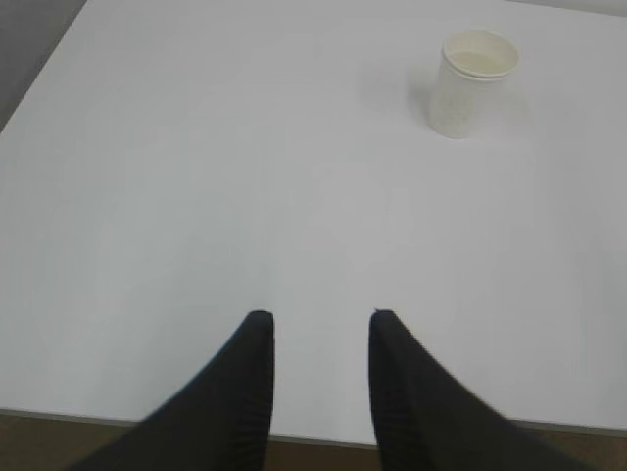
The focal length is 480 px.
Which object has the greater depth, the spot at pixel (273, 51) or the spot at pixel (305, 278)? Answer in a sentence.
I'd go with the spot at pixel (273, 51).
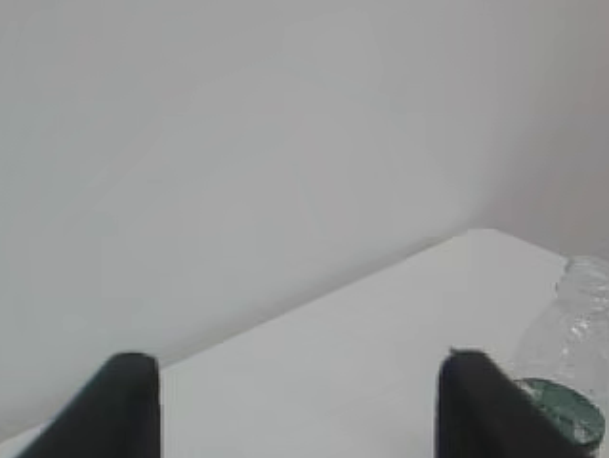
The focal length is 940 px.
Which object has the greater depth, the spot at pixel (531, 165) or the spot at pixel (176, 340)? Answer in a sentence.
I'd go with the spot at pixel (531, 165).
